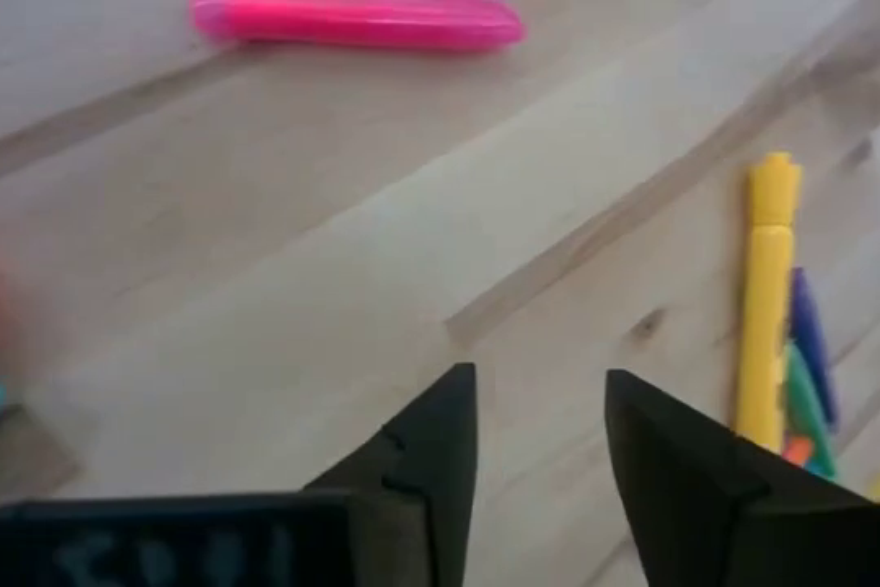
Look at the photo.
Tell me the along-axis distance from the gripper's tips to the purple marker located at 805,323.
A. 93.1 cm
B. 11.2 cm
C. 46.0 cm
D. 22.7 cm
B.
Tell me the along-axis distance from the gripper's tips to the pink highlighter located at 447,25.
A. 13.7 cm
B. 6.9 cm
B.
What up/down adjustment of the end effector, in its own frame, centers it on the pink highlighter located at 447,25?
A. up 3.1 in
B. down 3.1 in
A.
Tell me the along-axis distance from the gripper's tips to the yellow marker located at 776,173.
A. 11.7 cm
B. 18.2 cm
A.
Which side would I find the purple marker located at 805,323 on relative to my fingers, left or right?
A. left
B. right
B.
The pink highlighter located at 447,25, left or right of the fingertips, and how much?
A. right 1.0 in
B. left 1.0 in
B.
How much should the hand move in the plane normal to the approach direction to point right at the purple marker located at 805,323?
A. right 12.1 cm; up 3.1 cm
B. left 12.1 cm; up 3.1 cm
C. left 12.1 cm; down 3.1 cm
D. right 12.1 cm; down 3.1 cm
D.
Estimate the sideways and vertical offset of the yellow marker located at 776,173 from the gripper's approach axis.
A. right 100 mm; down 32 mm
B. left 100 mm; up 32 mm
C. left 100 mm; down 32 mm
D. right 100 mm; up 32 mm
D.
